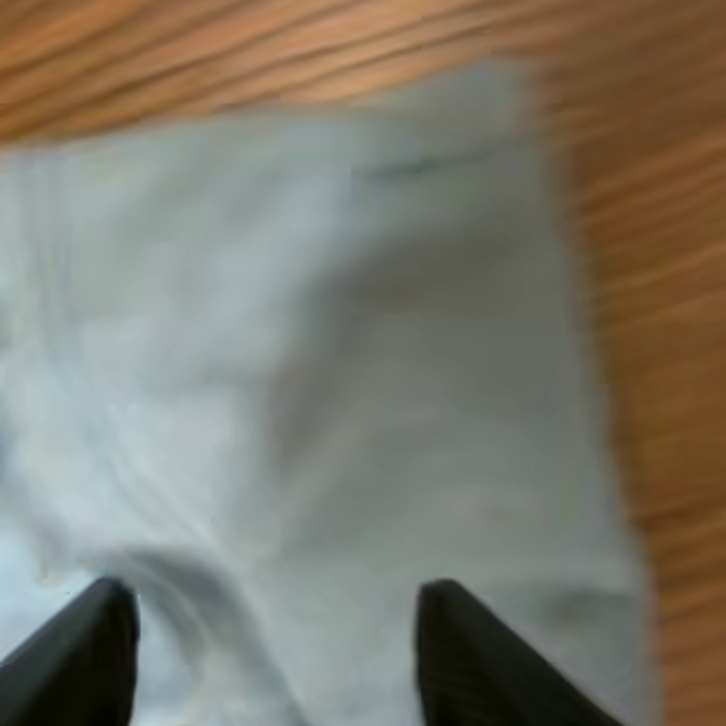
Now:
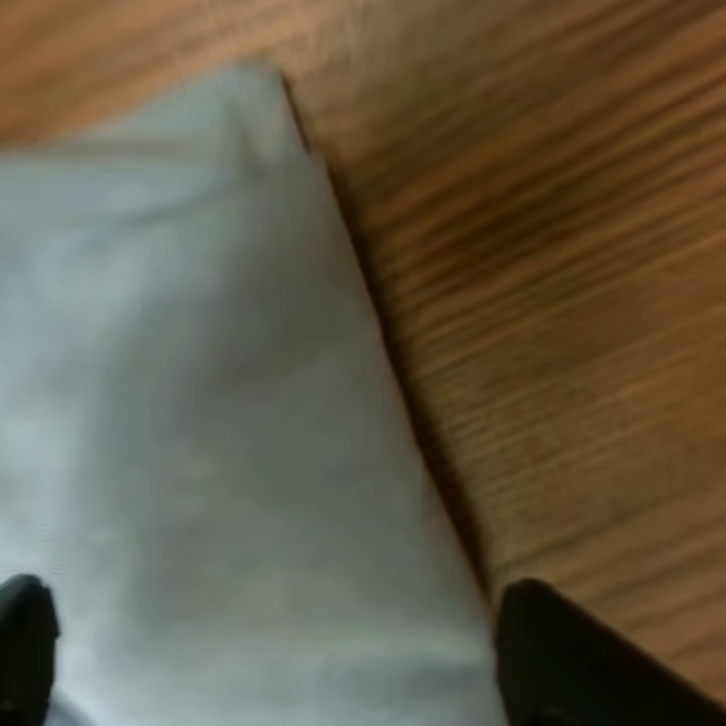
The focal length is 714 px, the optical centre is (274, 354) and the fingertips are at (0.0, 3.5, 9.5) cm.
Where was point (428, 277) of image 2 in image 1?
[595, 260]
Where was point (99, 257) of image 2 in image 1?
[356, 200]
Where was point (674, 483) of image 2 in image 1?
out of view
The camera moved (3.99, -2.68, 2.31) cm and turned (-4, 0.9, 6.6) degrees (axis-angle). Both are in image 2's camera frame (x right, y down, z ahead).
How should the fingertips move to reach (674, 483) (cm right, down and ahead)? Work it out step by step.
Same point in image 1: out of view, so can't triangulate
Depth: about 14.7 cm
Right of the camera = (x - centre x) * depth / focal length = (674 - 274) * 14.7 / 714 = 8.2 cm
Down from the camera = (y - centre y) * depth / focal length = (483 - 354) * 14.7 / 714 = 2.7 cm
Offset = (right, down, depth) - fingertips = (8.2, 2.7, 14.7) - (0.0, 3.5, 9.5) = (8.2, -0.8, 5.2) cm
Between the fingers? no
